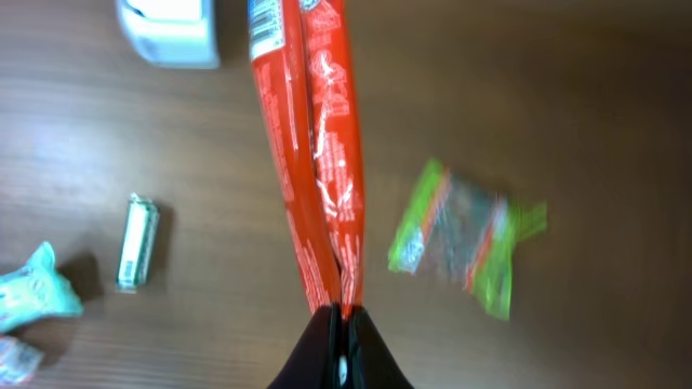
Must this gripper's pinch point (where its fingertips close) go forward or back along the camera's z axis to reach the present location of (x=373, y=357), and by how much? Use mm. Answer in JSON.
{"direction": "back", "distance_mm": 30}

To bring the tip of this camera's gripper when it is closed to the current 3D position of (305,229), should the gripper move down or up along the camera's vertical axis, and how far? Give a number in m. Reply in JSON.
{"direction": "up", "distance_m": 0.024}

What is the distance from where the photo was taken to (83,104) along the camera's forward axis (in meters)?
0.424

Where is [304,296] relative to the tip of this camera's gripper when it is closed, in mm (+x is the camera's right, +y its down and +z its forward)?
(-47, 92, 336)

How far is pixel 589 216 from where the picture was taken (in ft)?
1.605

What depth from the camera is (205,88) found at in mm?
445

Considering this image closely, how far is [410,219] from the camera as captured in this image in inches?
17.94

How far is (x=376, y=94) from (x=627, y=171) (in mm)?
384

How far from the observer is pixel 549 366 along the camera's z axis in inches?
17.97

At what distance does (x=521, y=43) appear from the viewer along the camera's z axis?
1.667 feet

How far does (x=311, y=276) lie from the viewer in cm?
10.2

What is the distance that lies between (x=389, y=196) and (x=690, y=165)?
18.27 inches

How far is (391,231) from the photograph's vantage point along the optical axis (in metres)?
0.453

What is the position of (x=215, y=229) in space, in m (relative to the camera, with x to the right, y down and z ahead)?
(-0.155, 0.044, 0.426)

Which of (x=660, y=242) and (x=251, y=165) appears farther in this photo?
(x=660, y=242)

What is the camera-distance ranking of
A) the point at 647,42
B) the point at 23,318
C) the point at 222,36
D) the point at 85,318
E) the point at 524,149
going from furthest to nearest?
the point at 647,42 > the point at 524,149 > the point at 222,36 > the point at 85,318 > the point at 23,318

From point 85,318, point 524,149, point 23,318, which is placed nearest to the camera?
point 23,318

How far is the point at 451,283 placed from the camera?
0.455 meters

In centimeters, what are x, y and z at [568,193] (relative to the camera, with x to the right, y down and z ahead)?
(31.7, 0.1, 48.9)

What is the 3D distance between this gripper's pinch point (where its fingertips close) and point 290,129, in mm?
56

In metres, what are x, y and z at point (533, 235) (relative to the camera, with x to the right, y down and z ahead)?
(0.261, 0.057, 0.476)

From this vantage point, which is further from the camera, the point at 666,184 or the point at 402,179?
the point at 666,184

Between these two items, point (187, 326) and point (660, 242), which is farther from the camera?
point (660, 242)

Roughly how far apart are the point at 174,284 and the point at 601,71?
2.175 feet

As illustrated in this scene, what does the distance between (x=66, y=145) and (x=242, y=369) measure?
340mm

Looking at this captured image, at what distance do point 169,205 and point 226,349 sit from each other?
7.27 inches

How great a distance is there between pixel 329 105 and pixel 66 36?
1.646 feet
